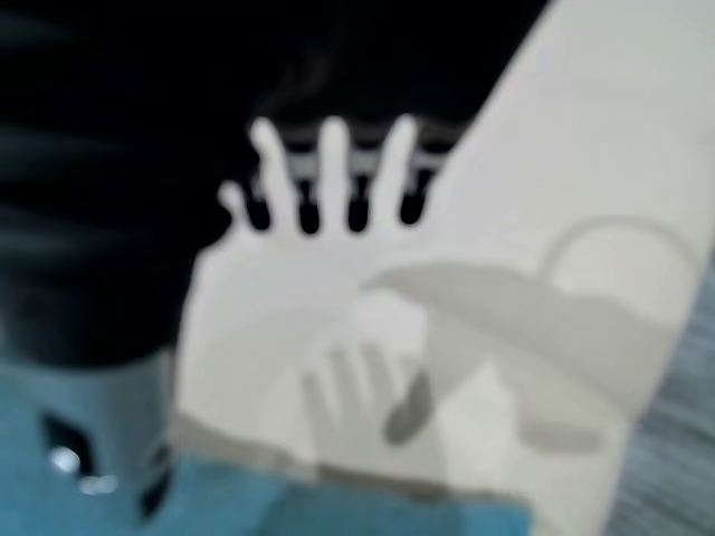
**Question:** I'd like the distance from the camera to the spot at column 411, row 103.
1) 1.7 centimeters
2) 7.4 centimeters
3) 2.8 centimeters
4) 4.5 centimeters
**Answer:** 2) 7.4 centimeters

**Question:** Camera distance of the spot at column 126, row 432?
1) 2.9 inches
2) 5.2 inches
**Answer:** 1) 2.9 inches

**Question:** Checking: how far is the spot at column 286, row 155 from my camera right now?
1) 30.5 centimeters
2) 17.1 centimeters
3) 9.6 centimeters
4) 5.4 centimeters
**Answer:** 2) 17.1 centimeters

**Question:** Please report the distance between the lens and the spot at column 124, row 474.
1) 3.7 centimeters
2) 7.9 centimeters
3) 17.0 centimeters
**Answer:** 2) 7.9 centimeters

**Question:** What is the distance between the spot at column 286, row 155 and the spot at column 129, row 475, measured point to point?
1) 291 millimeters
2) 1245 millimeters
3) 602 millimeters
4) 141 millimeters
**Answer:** 4) 141 millimeters

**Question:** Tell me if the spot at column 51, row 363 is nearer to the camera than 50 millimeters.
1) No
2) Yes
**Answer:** 1) No

